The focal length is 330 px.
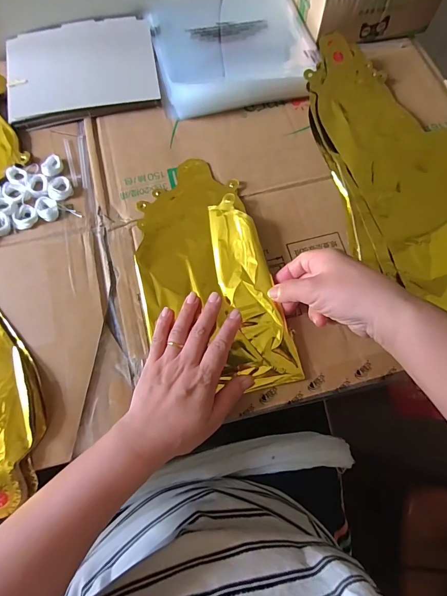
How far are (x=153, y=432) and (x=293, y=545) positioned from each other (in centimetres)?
19.8

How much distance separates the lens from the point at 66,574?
0.819ft

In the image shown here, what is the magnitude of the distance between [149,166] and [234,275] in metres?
0.194

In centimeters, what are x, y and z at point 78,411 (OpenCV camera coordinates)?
(-14.7, 11.5, 33.0)

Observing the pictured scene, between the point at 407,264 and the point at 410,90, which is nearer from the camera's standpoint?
the point at 407,264

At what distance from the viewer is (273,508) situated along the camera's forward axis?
1.309 ft

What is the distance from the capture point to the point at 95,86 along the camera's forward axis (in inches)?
18.94

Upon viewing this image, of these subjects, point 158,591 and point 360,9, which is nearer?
point 158,591

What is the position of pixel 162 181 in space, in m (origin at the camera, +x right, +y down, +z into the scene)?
(-0.078, -0.149, 0.417)

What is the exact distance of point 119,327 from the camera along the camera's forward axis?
0.361 m

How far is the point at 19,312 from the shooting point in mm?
362

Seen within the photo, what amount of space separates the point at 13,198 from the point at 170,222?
201mm

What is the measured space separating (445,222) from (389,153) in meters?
0.112

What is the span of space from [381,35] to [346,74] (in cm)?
12.5

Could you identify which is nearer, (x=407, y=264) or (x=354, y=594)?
(x=354, y=594)

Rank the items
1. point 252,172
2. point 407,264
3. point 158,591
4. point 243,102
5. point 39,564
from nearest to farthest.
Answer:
point 39,564 → point 158,591 → point 407,264 → point 252,172 → point 243,102

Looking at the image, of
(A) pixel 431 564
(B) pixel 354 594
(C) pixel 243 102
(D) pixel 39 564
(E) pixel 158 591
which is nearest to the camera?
(D) pixel 39 564

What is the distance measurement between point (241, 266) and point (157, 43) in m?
0.374

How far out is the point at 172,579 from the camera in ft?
1.005

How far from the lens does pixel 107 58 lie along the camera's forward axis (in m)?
0.491

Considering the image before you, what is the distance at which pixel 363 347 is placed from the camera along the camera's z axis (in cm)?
35.4

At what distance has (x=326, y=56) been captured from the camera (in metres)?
0.445

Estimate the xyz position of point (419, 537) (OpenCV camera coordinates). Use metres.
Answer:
(0.352, 0.429, 0.586)
